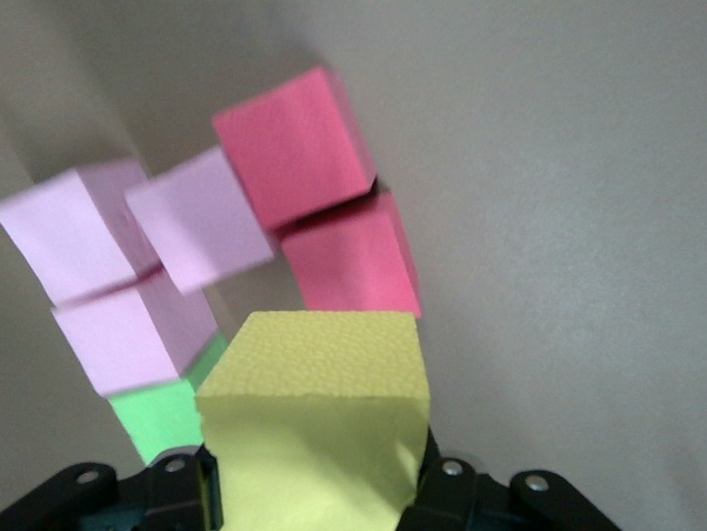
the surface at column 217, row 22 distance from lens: 25.9 cm
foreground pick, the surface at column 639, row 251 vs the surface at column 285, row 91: The surface at column 285, row 91
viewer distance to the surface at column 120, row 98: 28.0 cm
